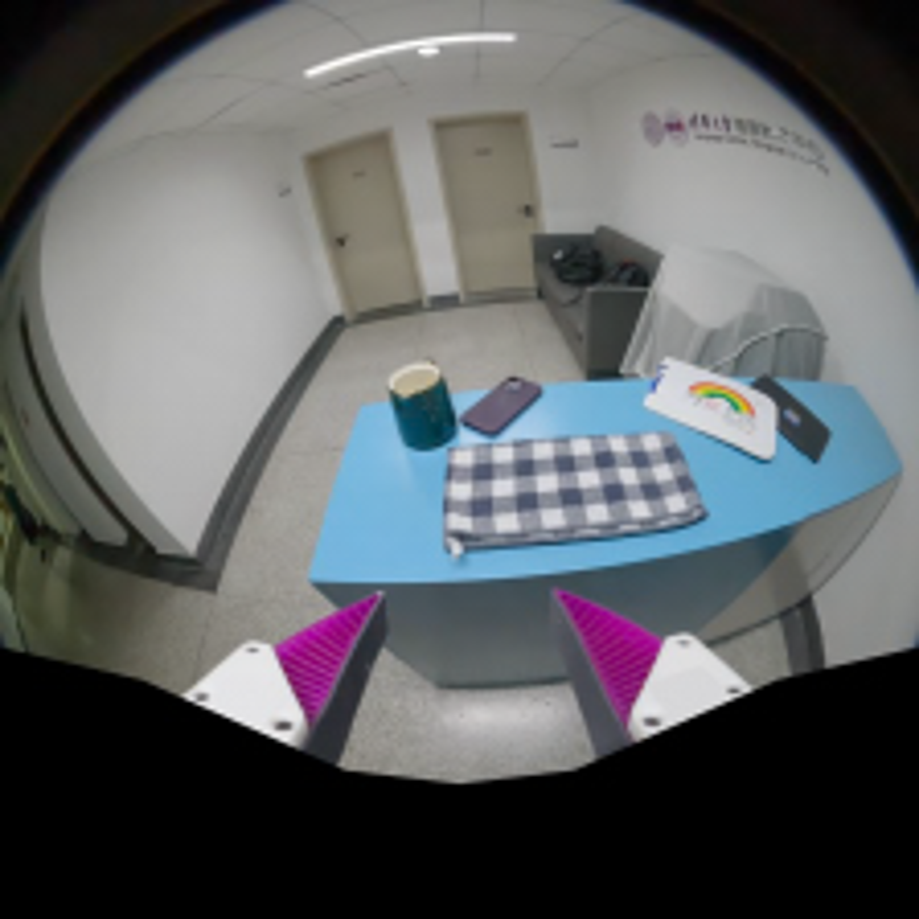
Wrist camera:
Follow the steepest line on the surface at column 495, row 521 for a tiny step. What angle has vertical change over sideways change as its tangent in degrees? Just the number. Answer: 3
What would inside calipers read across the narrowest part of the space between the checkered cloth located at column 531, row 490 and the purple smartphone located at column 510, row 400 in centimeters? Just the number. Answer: 4.5
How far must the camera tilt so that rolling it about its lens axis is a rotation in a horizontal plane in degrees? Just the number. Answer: 45
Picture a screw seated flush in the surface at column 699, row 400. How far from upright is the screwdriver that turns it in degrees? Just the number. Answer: 4
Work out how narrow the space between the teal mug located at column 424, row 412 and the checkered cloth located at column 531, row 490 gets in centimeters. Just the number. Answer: 3.7
